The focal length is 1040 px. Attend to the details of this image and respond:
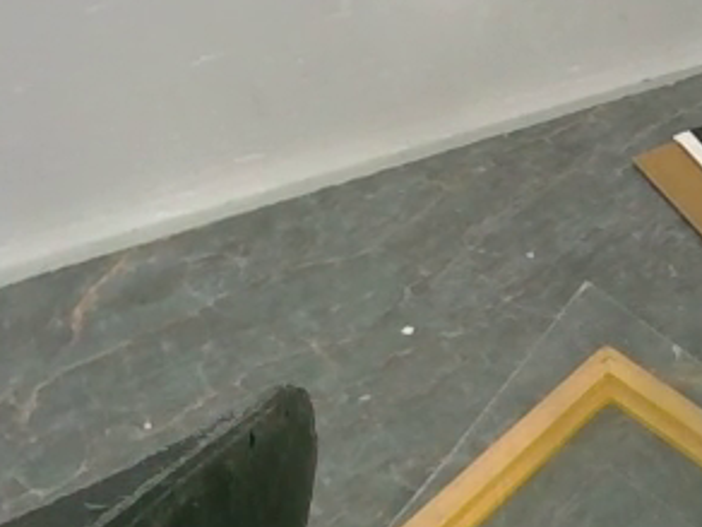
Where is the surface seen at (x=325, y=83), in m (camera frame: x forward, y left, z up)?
(0.741, 0.013, 0.123)

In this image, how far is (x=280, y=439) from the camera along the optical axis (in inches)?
5.51

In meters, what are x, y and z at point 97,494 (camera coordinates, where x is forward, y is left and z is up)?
(0.112, 0.024, -0.023)

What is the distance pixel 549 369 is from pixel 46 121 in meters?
0.34

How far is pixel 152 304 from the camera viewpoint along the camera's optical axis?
708 mm

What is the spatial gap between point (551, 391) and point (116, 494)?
0.52 m

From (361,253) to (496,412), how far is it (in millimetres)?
161

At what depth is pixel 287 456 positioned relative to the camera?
0.14 m

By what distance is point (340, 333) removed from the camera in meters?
0.67

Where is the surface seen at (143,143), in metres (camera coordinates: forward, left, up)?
(0.735, 0.128, 0.078)

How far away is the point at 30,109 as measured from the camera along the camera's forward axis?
0.70m

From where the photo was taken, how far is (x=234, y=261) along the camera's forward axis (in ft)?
2.38

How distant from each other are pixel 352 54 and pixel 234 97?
3.24 inches

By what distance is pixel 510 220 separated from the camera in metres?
0.71

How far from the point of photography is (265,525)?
0.13 m

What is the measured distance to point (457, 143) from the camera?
0.78 meters

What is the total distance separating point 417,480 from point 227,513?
18.59 inches
